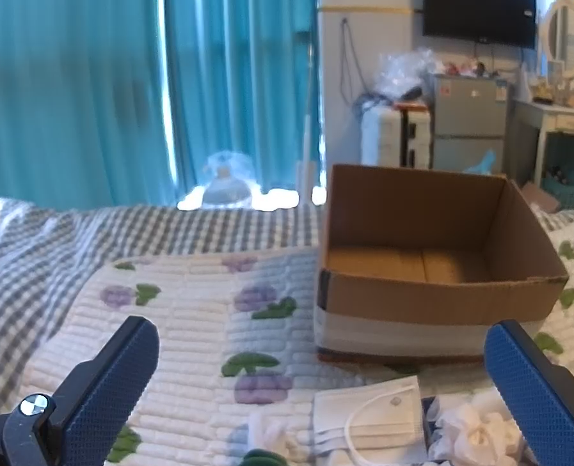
Question: Identify the one closer to the camera: the surface at (427, 454) or the surface at (271, 139).
A. the surface at (271, 139)
B. the surface at (427, 454)
Answer: B. the surface at (427, 454)

Question: Identify the one closer to the camera: the surface at (434, 31) or the surface at (125, 235).
A. the surface at (434, 31)
B. the surface at (125, 235)
Answer: B. the surface at (125, 235)

Question: Identify the one closer to the camera: the surface at (97, 149) or the surface at (294, 21).
A. the surface at (97, 149)
B. the surface at (294, 21)
Answer: A. the surface at (97, 149)

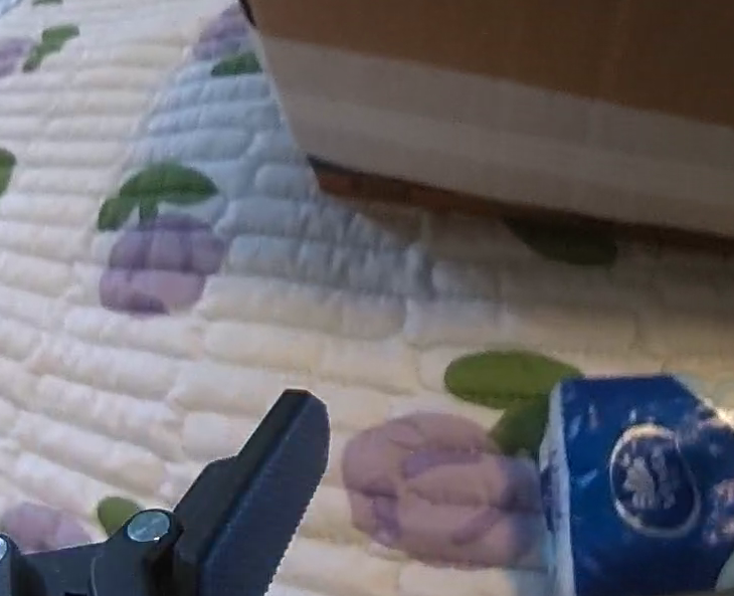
Question: Identify the one closer to the camera: the surface at (409, 398) or the surface at (90, 290).
A. the surface at (409, 398)
B. the surface at (90, 290)
Answer: A. the surface at (409, 398)

Question: Identify the one closer to the camera: the surface at (110, 237) or the surface at (372, 451).
A. the surface at (372, 451)
B. the surface at (110, 237)
Answer: A. the surface at (372, 451)

Question: Identify the one closer to the camera: the surface at (307, 562) or the surface at (175, 200).
A. the surface at (307, 562)
B. the surface at (175, 200)
Answer: A. the surface at (307, 562)

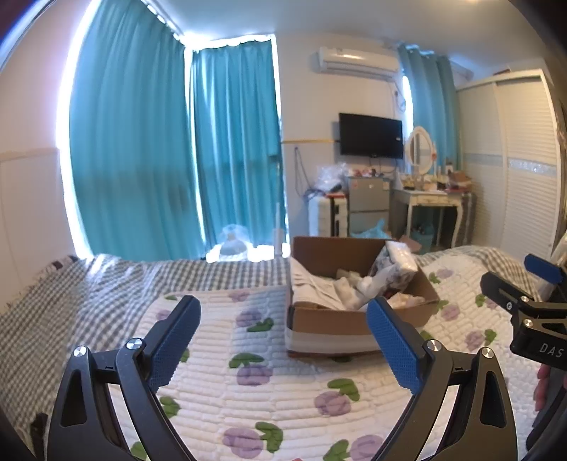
Question: Identify the one closer to the camera: the surface at (224, 401) or the surface at (112, 221).
A. the surface at (224, 401)
B. the surface at (112, 221)
Answer: A. the surface at (224, 401)

Question: Identify the one closer to the camera: the surface at (336, 79) or the surface at (108, 132).
A. the surface at (336, 79)
B. the surface at (108, 132)
Answer: B. the surface at (108, 132)

Question: Identify the one closer to the camera: the surface at (330, 244) or the surface at (279, 137).
A. the surface at (279, 137)
B. the surface at (330, 244)
Answer: B. the surface at (330, 244)

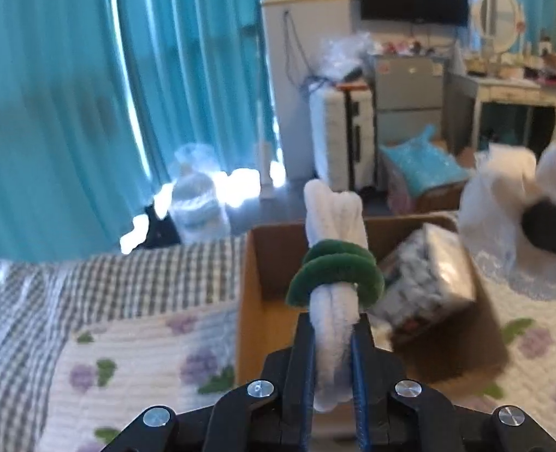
Question: Identify the one closer to the camera: the surface at (350, 201) or the surface at (467, 271).
A. the surface at (467, 271)
B. the surface at (350, 201)
Answer: B. the surface at (350, 201)

Question: Identify the one closer to the camera: the surface at (90, 286) or the surface at (347, 140).
A. the surface at (347, 140)
B. the surface at (90, 286)
Answer: B. the surface at (90, 286)

Question: Identify the one closer to the camera: the surface at (351, 247) or the surface at (522, 34).
A. the surface at (351, 247)
B. the surface at (522, 34)
Answer: A. the surface at (351, 247)

